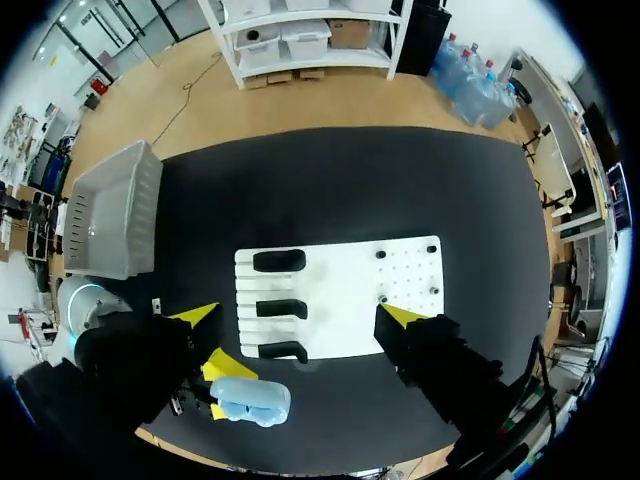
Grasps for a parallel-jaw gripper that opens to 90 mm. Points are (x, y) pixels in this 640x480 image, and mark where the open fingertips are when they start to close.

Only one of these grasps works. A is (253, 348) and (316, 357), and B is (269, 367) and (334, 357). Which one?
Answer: A

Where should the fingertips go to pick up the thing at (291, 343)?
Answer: [[282, 334], [285, 361]]

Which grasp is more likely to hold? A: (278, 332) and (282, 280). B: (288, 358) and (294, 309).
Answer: A

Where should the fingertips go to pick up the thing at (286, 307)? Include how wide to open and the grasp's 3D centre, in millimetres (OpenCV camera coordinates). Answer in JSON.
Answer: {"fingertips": [[282, 291], [284, 321]], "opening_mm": 41, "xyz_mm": [-30, 94, 259]}

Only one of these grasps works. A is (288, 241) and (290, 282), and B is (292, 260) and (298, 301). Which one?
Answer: A

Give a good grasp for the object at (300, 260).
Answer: [[280, 244], [282, 280]]

